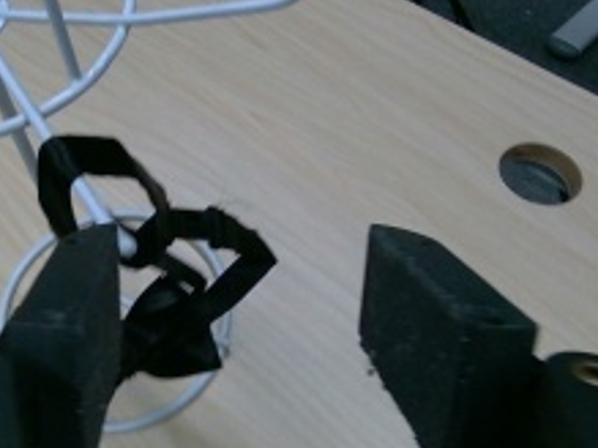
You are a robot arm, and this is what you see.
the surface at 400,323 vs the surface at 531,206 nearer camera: surface at 400,323
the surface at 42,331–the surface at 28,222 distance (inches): 12.7
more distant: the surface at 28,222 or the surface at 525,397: surface at 28,222
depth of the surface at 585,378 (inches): 2.9
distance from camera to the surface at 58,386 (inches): 2.6
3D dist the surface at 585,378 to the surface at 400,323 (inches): 1.0
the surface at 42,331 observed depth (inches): 2.6
